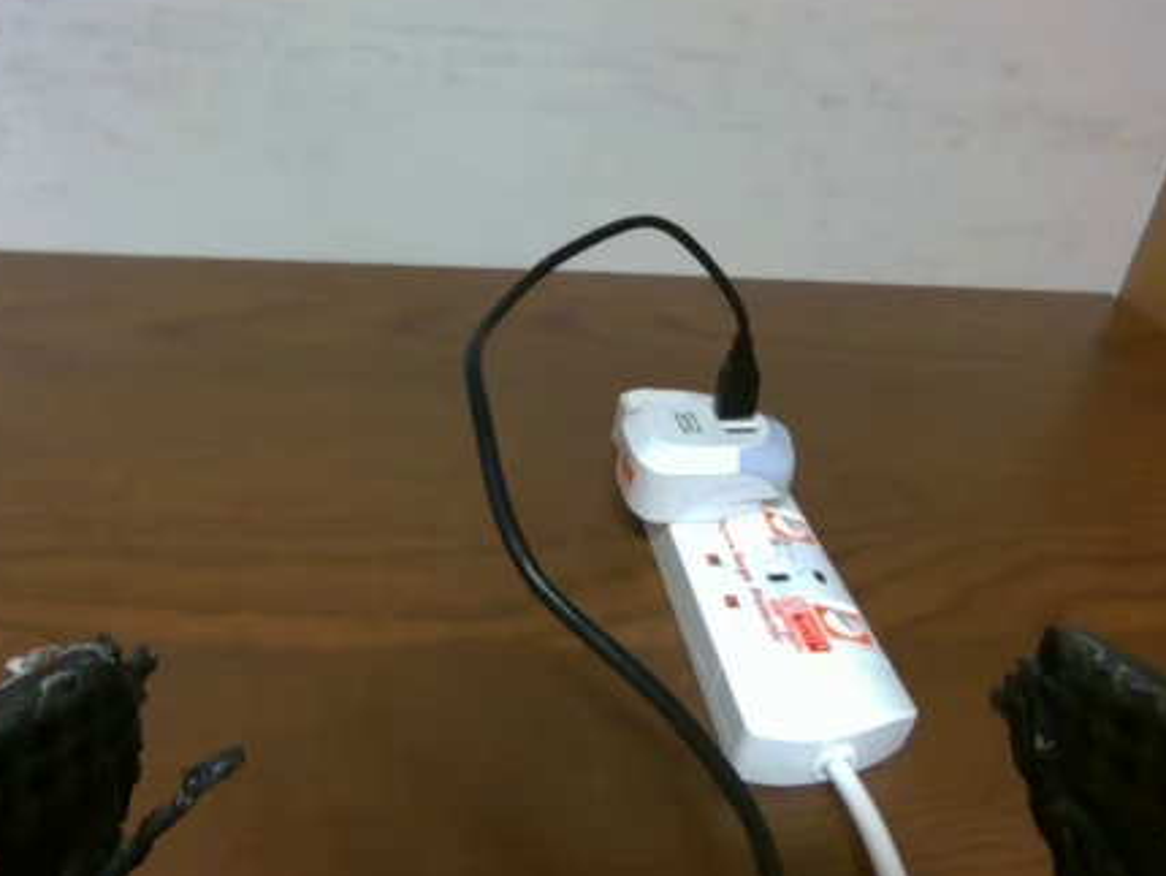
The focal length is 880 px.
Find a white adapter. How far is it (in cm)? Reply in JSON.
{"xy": [812, 703], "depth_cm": 28.3}
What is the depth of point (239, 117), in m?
0.550
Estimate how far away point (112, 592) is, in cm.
32.8
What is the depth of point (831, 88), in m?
0.593
